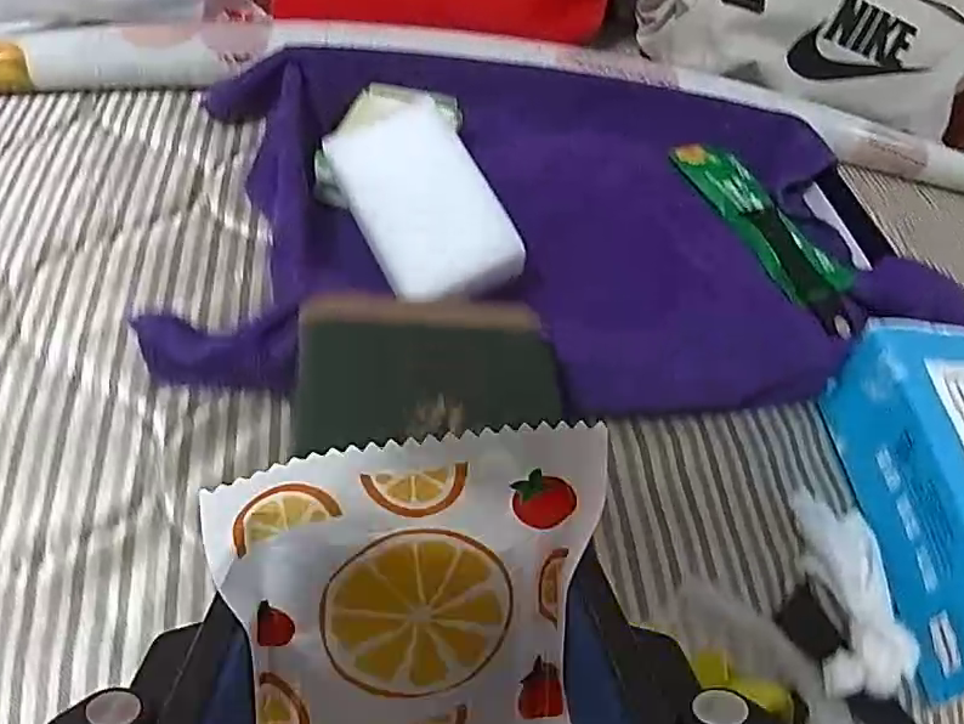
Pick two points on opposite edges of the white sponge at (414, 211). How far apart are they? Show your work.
True span ~ 5.1 cm
Edge pixels: (366, 237), (482, 175)
Span in the image = sqrt((482 - 366)**2 + (237 - 175)**2) = 132 px
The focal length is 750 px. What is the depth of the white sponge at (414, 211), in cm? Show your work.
Depth = focal length * true span / span in the image = 750 * 5.1 / 132 = 29.0 cm
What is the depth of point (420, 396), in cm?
20.5
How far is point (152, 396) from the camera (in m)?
0.27
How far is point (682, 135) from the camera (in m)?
0.42
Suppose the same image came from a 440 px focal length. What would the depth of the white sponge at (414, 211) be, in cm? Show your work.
Depth = focal length * true span / span in the image = 440 * 5.1 / 132 = 17.0 cm
